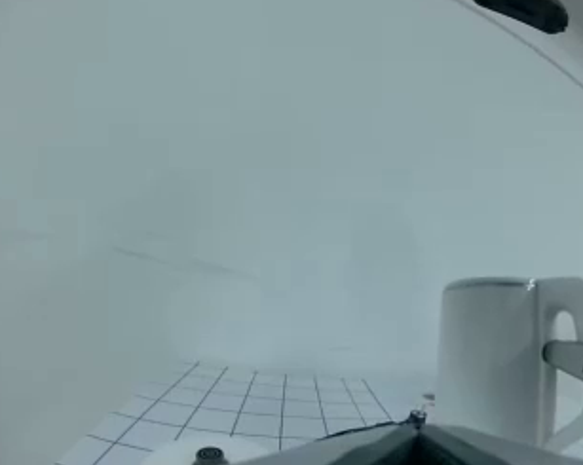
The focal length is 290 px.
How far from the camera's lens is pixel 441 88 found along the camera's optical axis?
2.306 feet

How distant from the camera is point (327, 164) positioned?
0.697m

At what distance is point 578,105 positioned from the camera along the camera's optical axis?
2.260ft

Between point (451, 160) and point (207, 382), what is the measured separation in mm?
796

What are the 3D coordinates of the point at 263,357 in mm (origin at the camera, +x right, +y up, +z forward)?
(-81, -290, 666)

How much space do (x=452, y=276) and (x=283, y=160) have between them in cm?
52.1

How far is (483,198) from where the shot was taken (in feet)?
2.227

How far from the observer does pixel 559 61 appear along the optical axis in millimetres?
702

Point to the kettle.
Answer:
(490, 357)

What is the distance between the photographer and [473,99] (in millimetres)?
698

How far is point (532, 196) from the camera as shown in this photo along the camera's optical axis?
67.3 centimetres

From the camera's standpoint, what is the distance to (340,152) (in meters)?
0.698

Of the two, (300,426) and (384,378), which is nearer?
(300,426)

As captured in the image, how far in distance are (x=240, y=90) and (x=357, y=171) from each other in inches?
13.66

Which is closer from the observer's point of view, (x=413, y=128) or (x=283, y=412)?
(x=283, y=412)

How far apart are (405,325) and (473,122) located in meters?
0.617

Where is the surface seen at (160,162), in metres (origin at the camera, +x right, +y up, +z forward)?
(-0.309, 0.164, 0.709)
